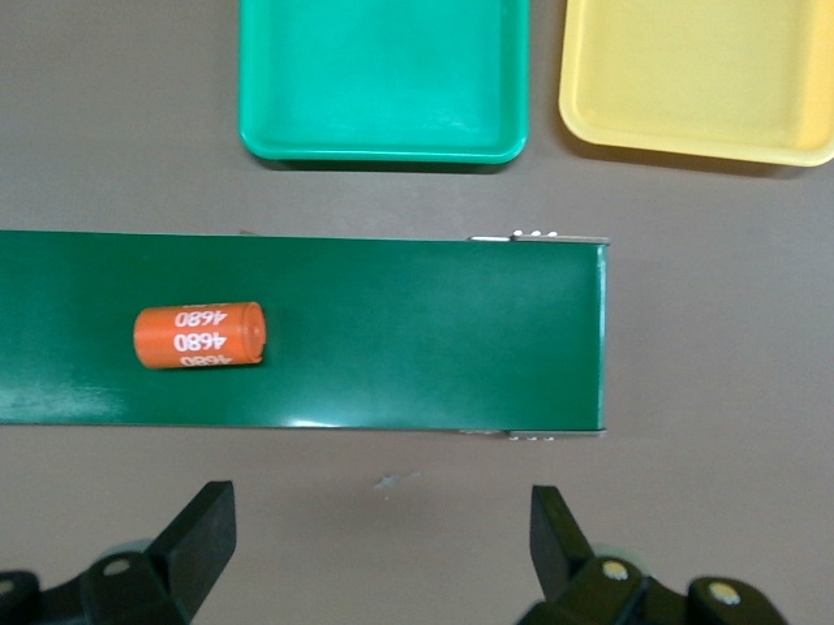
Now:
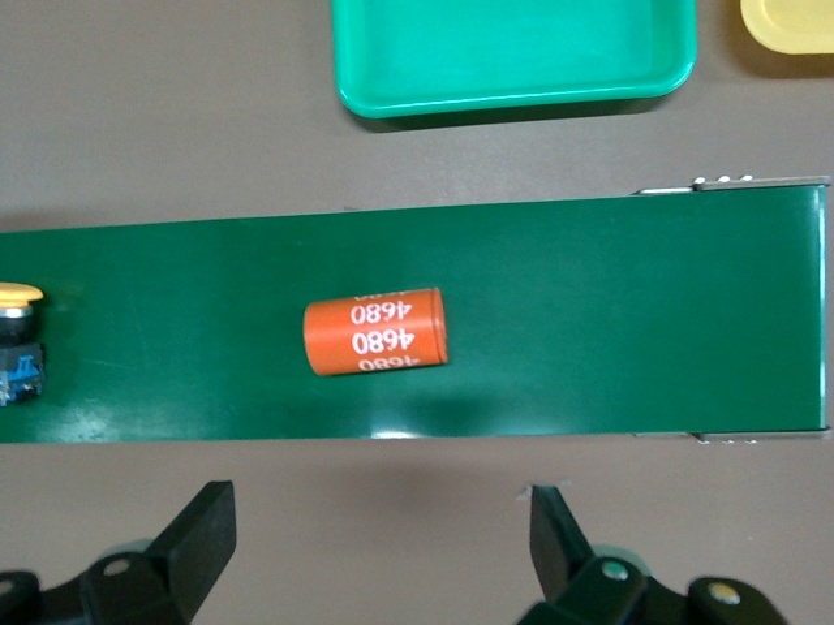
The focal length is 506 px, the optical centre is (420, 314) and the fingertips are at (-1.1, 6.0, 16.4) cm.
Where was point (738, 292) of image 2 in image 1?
[539, 322]
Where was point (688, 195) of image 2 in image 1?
[505, 244]
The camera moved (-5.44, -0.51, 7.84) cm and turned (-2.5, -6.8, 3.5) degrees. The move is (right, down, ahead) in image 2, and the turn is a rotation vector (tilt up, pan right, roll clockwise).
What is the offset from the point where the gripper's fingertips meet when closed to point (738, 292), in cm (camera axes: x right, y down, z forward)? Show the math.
Same point in image 1: (539, 322)
Lens distortion: small
Corrected for the turn = (539, 322) rotated by (2.5, 6.8, -3.5) degrees = (604, 290)
Parallax in x = 604 − 738 = -134 px
Pixels from centre = 604 − 420 = 184 px
Depth = (focal length × move right − pixels from centre × move ahead) / parallax = (506 × (-5.44) − 184 × 7.84) / (-134) = (-2752.64 − 1442.56) / (-134) = -4195.2 / (-134) = 31.3 cm
Right of the camera ≈ 19.9 cm
Down from the camera ≈ -1.4 cm
Offset = (right, down, depth) − fingertips = (19.9, -1.4, 31.3) − (-1.1, 6.0, 16.4) = (21.0, -7.4, 14.9) cm
Between the fingers? no
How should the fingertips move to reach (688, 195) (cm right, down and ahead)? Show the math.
Same point in image 1: (505, 244)
Lens distortion: small
Corrected for the turn = (505, 244) rotated by (2.5, 6.8, -3.5) degrees = (564, 212)
Parallax in x = 564 − 688 = -124 px
Pixels from centre = 564 − 420 = 144 px
Depth = (focal length × move right − pixels from centre × move ahead) / parallax = (506 × (-5.44) − 144 × 7.84) / (-124) = (-2752.64 − 1128.96) / (-124) = -3881.6 / (-124) = 31.3 cm
Right of the camera ≈ 16.8 cm
Down from the camera ≈ -7.4 cm
Offset = (right, down, depth) − fingertips = (16.8, -7.4, 31.3) − (-1.1, 6.0, 16.4) = (17.9, -13.4, 14.9) cm
Between the fingers? no
